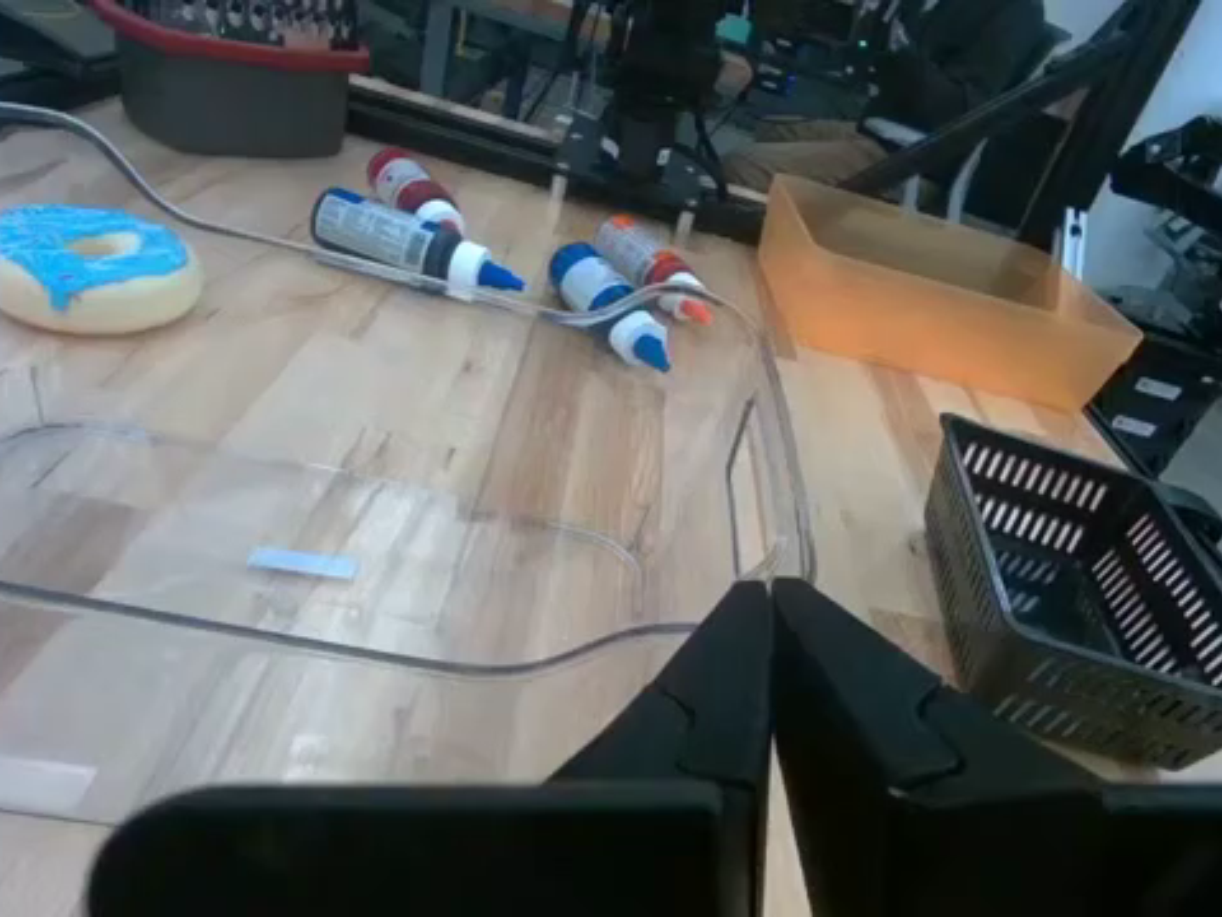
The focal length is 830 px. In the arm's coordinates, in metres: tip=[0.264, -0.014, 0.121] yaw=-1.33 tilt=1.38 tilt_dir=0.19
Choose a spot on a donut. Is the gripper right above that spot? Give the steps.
Donut: at (80, 268)
Going straight down, the gripper lands: below the image
Error right in the image ≈ -0.250 m
Error up in the image ≈ 0.248 m
Image right, in the arm's axes = (cos(yaw), sin(yaw)) = (cos(-1.33), sin(-1.33)) = (0.238, -0.971)
Image up, in the arm's axes = (-sin(yaw), cos(yaw)) = (0.971, 0.238)
Move = error right × image right + error up × image up = -0.250 × (0.238, -0.971) + 0.248 × (0.971, 0.238) = (0.181, 0.302) m
Target = tip + move = (0.264, -0.014) + (0.181, 0.302) = (0.445, 0.288) m
Distance to move = √(0.181² + 0.302²) = 0.352 m
Lined up (within 0.02 m)? 0.352 ≥ 0.02, so no
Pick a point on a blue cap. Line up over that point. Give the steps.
Blue cap: at (500, 278)
Going straight down, the gripper lands: below the image
Error right in the image ≈ -0.101 m
Error up in the image ≈ 0.378 m
Image right, in the arm's axes = (cos(yaw), sin(yaw)) = (cos(-1.33), sin(-1.33)) = (0.238, -0.971)
Image up, in the arm's axes = (-sin(yaw), cos(yaw)) = (0.971, 0.238)
Move = error right × image right + error up × image up = -0.101 × (0.238, -0.971) + 0.378 × (0.971, 0.238) = (0.343, 0.188) m
Target = tip + move = (0.264, -0.014) + (0.343, 0.188) = (0.607, 0.174) m
Distance to move = √(0.343² + 0.188²) = 0.391 m
Lined up before the move (within 0.02 m)? 0.391 ≥ 0.02, so no
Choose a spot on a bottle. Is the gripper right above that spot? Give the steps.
Bottle: at (357, 227)
Going straight down, the gripper lands: below the image
Error right in the image ≈ -0.182 m
Error up in the image ≈ 0.378 m
Image right, in the arm's axes = (cos(yaw), sin(yaw)) = (cos(-1.33), sin(-1.33)) = (0.238, -0.971)
Image up, in the arm's axes = (-sin(yaw), cos(yaw)) = (0.971, 0.238)
Move = error right × image right + error up × image up = -0.182 × (0.238, -0.971) + 0.378 × (0.971, 0.238) = (0.324, 0.267) m
Target = tip + move = (0.264, -0.014) + (0.324, 0.267) = (0.588, 0.253) m
Distance to move = √(0.324² + 0.267²) = 0.420 m
Lined up (within 0.02 m)? 0.420 ≥ 0.02, so no
